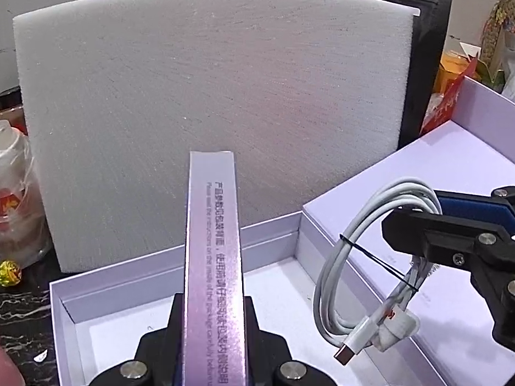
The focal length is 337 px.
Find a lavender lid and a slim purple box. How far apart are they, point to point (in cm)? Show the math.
Lavender lid: at (458, 176), depth ≈ 24.8 cm
Slim purple box: at (214, 242), depth ≈ 8.9 cm
Offset in the image plane ≈ 23.3 cm
Depth offset = 24.8 - 8.9 = 15.9 cm
Straight-line distance = √(offset in the image plane² + depth offset²) = √(23.3² + 15.9²) = 28.2 cm
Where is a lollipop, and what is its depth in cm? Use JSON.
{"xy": [8, 273], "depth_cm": 28.3}
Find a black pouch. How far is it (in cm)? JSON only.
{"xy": [425, 12], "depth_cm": 22.1}
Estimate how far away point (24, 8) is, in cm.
32.0
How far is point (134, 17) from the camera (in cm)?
20.8
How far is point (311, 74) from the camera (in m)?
0.243
